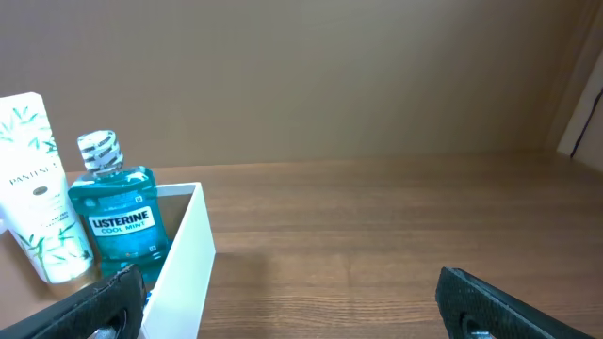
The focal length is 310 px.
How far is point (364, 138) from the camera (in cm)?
62.2
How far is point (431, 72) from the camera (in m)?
0.566
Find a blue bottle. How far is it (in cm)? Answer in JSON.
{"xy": [114, 191], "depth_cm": 28.6}
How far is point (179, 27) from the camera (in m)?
0.527
